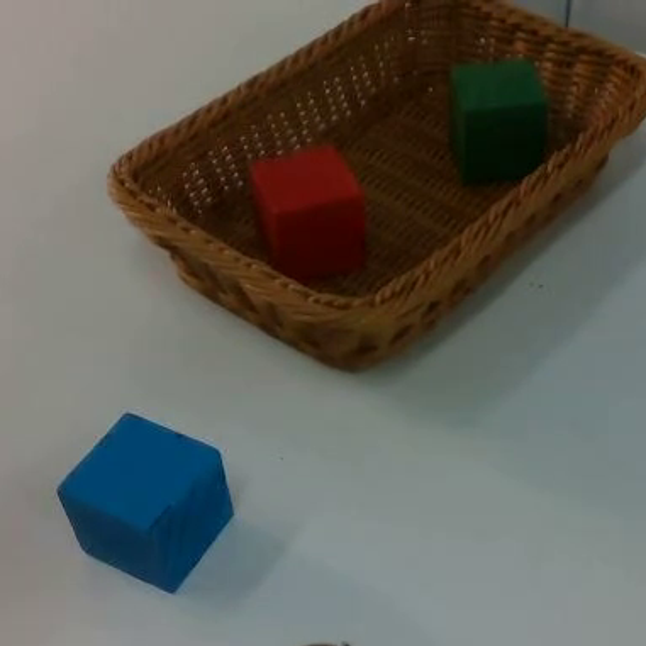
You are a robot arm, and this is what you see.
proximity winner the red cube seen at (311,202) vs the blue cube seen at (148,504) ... the blue cube
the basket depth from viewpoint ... 659 mm
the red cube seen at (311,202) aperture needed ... 53 mm
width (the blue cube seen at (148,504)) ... 66 mm
